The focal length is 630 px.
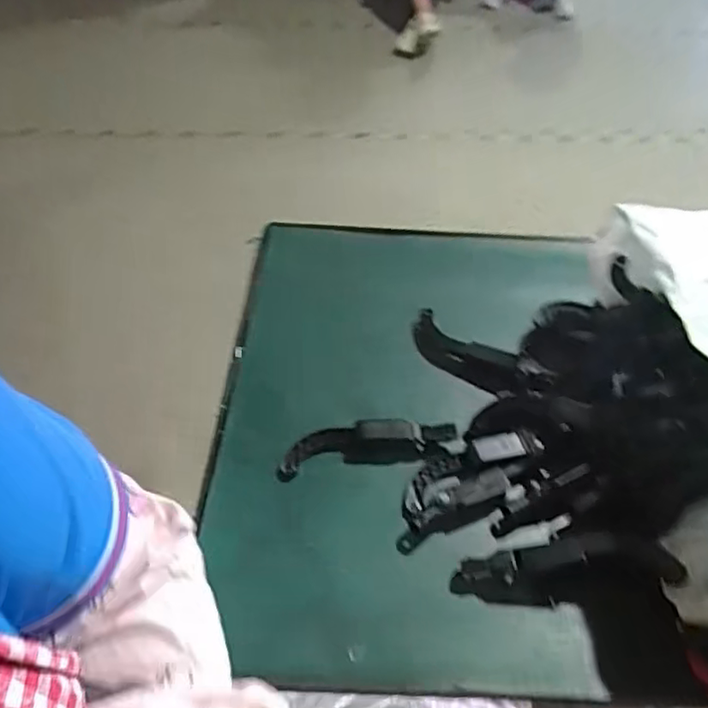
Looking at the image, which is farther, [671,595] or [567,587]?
[567,587]

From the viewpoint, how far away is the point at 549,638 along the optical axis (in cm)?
54.5

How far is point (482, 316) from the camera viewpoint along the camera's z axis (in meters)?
0.880

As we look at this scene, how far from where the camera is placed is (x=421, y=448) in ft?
2.151

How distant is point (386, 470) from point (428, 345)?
168 mm

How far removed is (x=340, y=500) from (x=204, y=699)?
348mm

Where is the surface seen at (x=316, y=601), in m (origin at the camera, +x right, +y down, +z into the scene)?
(-0.033, 0.220, 0.562)

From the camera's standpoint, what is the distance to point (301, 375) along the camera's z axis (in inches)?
28.28

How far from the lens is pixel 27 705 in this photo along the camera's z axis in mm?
207

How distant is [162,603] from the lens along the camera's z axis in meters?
0.313

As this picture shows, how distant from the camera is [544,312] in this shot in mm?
776

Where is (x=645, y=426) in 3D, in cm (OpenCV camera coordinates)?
(30.8, 7.7, 66.6)

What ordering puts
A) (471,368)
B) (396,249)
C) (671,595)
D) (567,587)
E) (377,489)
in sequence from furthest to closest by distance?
1. (396,249)
2. (471,368)
3. (377,489)
4. (567,587)
5. (671,595)

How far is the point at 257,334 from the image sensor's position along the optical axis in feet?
2.468

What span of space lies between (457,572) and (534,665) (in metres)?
0.100

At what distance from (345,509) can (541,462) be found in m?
0.210

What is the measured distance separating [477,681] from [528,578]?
0.099 m

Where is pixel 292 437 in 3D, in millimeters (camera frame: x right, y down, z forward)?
(-66, 90, 678)

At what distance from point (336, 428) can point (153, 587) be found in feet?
1.222

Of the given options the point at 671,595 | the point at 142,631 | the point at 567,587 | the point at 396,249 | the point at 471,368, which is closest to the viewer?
the point at 142,631

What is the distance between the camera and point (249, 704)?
0.300 metres

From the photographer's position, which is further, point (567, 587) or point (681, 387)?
point (681, 387)

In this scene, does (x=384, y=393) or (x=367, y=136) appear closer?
(x=384, y=393)
